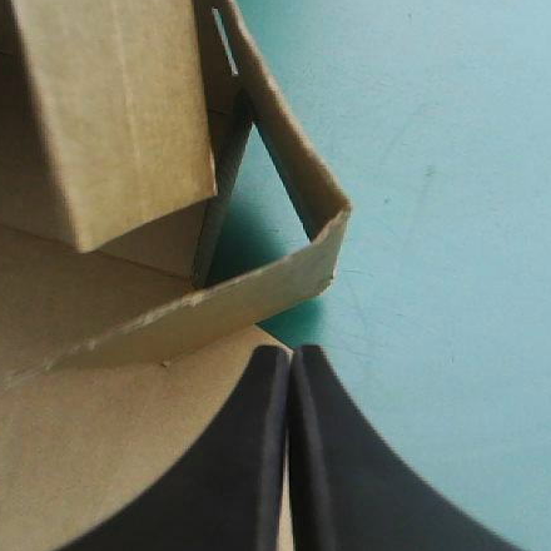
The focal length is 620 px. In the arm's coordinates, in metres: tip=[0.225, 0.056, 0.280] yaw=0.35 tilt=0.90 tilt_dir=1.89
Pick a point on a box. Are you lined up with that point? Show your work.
Box: at (0, 87)
Going straight down, the gripper lands at: (261, 511)
Gap right in the picture ≈ -0.179 m
Gap up in the picture ≈ 0.248 m
Picture right, in the arm's axes = (cos(yaw), sin(yaw)) = (cos(0.35), sin(0.35)) = (0.939, 0.343)
Picture up, in the arm's axes = (-sin(yaw), cos(yaw)) = (-0.343, 0.939)
Move = gap right × picture right + gap up × picture up = -0.179 × (0.939, 0.343) + 0.248 × (-0.343, 0.939) = (-0.253, 0.171) m
Target = tip + move = (0.225, 0.056) + (-0.253, 0.171) = (-0.028, 0.227) m
Distance to move = √((-0.253)² + 0.171²) = 0.305 m
Lined up (within 0.02 m)? 0.305 ≥ 0.02, so no
